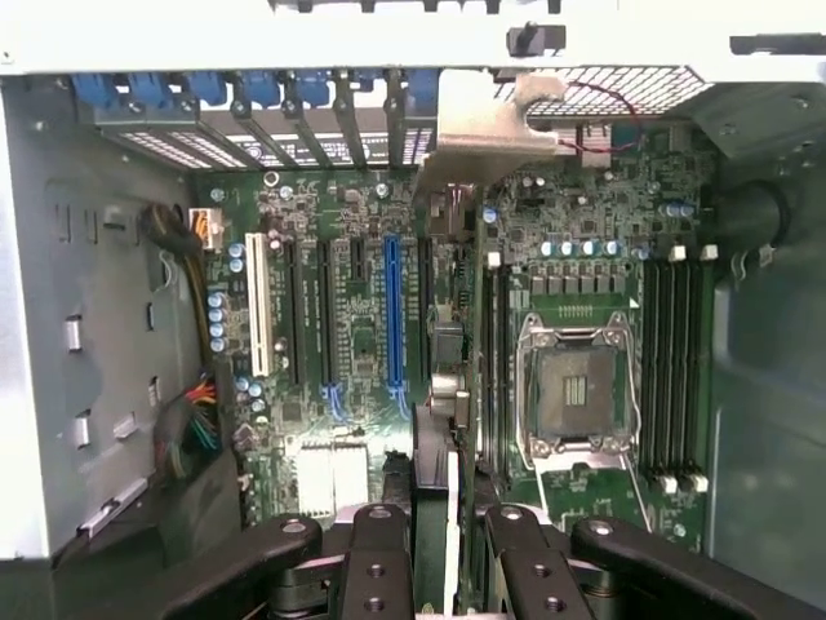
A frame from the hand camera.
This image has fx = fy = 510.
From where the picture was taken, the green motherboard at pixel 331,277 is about 0.310 m away.
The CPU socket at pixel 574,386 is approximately 0.078 m in width.
